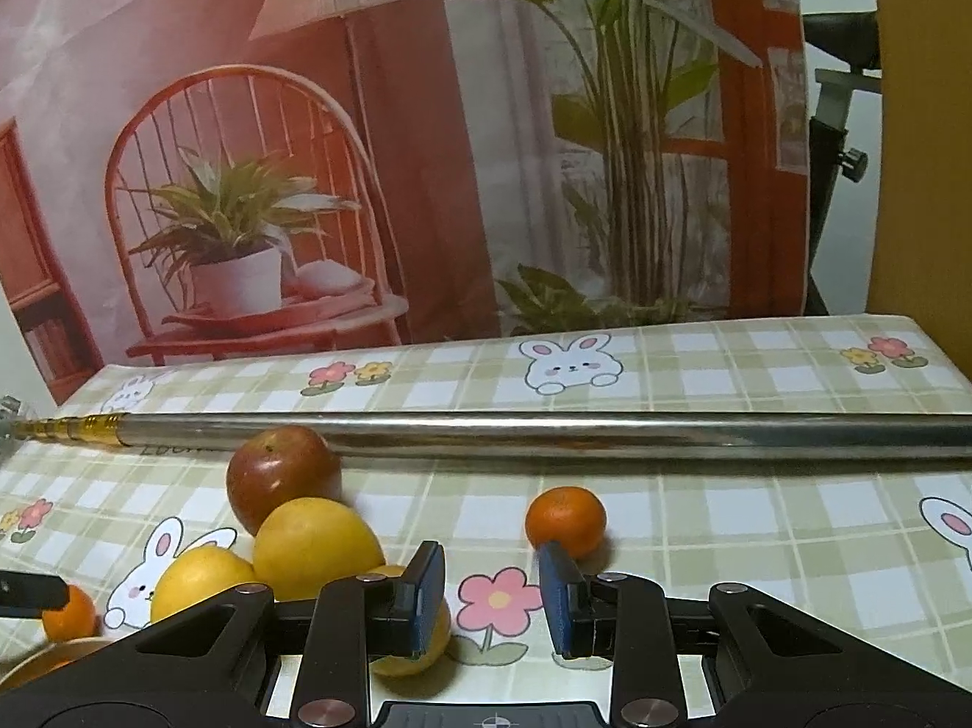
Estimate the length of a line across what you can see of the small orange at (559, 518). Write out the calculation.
Physical size ~ 3.7 cm
Endpoints: (527, 509), (605, 531)
Size in the image = sqrt((605 - 527)**2 + (531 - 509)**2) = 81 px
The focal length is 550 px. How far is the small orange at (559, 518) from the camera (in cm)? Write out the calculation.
Depth = focal length * physical size / size in the image = 550 * 3.7 / 81 = 25.1 cm
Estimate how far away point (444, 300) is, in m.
0.659
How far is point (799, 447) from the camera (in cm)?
26.6
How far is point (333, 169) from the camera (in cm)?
56.3
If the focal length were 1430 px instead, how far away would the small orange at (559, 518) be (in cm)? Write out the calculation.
Depth = focal length * physical size / size in the image = 1430 * 3.7 / 81 = 65.3 cm
